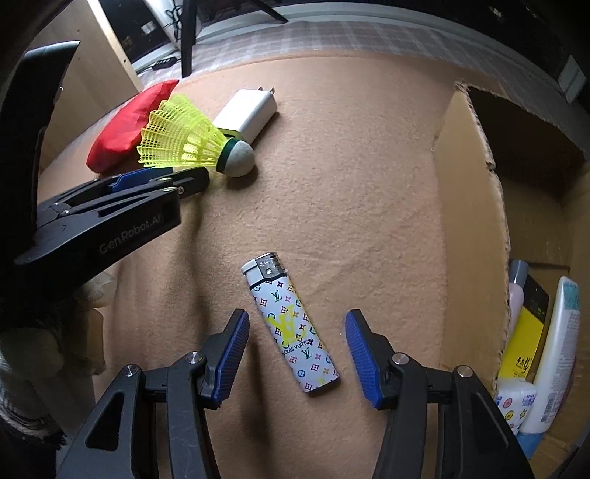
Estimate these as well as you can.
Operator: If the photo were rotated 90 degrees clockwise, which would be further right: the patterned white lighter or the white charger?
Robot: the white charger
Operator: Moving your eyes downward from the top of the picture, which do you hit first: the patterned white lighter or the white charger?
Robot: the white charger
